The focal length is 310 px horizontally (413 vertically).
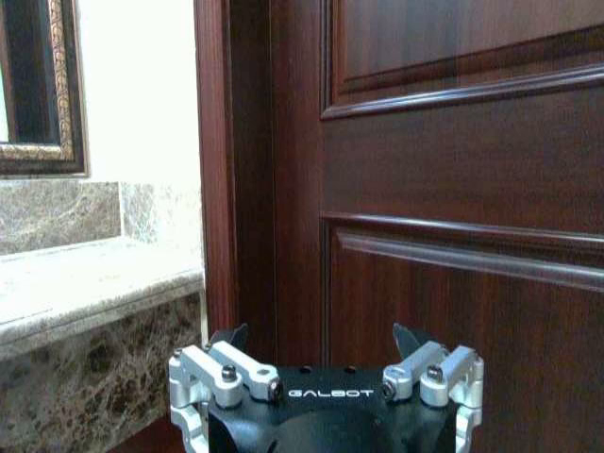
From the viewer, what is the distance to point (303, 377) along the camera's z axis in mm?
134

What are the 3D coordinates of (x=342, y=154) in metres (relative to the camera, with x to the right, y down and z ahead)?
(0.066, -0.098, 0.533)

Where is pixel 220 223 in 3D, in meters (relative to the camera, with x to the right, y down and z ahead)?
(-0.154, -0.010, 0.570)

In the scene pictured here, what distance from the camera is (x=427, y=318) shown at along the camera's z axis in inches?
18.35

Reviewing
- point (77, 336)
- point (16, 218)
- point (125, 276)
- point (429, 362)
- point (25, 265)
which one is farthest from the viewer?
point (16, 218)

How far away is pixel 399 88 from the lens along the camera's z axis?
1.525ft

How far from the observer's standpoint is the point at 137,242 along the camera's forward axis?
764 millimetres

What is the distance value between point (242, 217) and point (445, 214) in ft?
1.141

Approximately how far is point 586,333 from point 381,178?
0.287 metres

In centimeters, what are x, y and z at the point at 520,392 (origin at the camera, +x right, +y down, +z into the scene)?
(28.2, 15.8, 39.8)

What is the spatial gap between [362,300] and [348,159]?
0.184 metres

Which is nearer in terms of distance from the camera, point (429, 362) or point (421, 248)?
point (429, 362)

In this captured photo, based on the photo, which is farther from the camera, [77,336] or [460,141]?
[77,336]

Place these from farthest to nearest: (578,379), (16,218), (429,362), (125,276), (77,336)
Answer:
1. (16,218)
2. (125,276)
3. (77,336)
4. (578,379)
5. (429,362)

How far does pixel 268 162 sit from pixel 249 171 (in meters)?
0.049

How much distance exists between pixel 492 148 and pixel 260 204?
0.396m

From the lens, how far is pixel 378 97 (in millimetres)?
486

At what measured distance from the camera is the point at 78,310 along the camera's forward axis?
44.4cm

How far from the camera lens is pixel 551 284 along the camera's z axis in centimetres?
36.9

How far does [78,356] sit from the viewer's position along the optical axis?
47.0cm

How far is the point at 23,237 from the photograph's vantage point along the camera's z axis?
2.207 ft

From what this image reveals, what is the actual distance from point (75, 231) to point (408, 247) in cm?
76.4

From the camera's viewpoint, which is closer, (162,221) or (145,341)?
(145,341)
